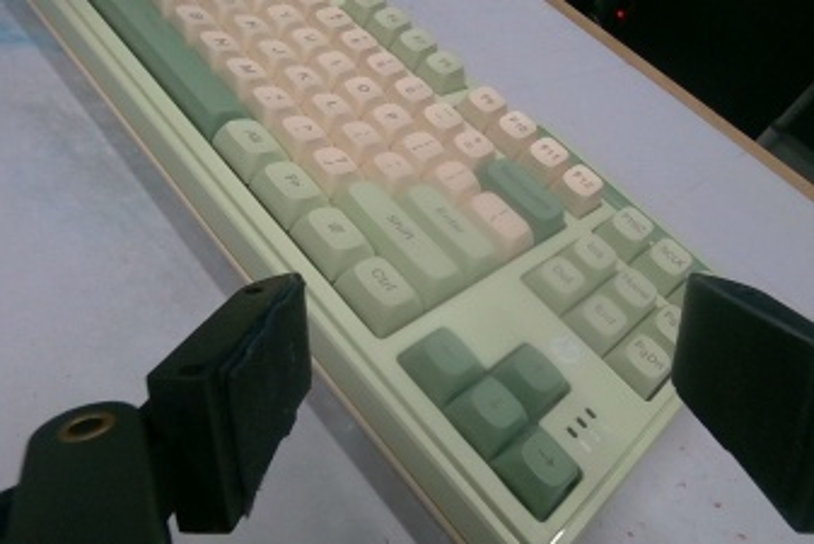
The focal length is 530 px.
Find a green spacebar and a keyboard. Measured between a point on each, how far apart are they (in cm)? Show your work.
Green spacebar: at (201, 93), depth ≈ 18.2 cm
Keyboard: at (368, 175), depth ≈ 18.8 cm
Difference across the image ≈ 6.4 cm
Depth difference = 18.8 − 18.2 = 0.6 cm
Straight-line distance = √(difference across the image² + depth difference²) = √(6.4² + 0.6²) = 6.4 cm
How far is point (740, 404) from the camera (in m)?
0.083
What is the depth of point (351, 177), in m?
0.179
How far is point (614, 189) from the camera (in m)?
0.232
